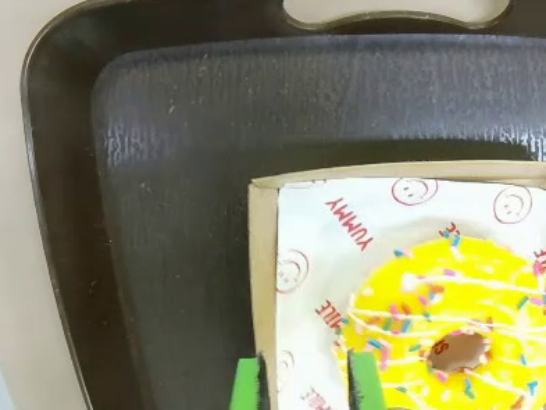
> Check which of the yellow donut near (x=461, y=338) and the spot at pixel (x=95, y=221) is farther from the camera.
the spot at pixel (x=95, y=221)
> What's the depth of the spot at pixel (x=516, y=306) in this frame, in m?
0.172 m
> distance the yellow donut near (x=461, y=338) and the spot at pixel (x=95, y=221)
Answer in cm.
15.9 cm
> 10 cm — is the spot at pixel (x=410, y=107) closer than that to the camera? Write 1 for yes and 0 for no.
0
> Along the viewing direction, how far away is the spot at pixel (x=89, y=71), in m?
0.192 m
